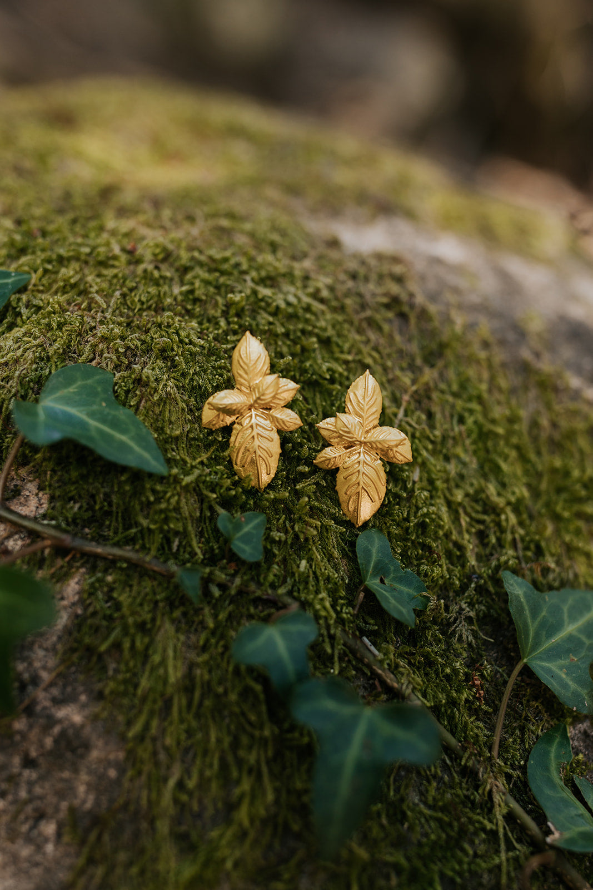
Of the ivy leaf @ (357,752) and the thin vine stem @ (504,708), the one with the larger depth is the thin vine stem.
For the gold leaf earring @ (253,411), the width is 0.9 inches.
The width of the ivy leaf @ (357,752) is 1.0 inches.
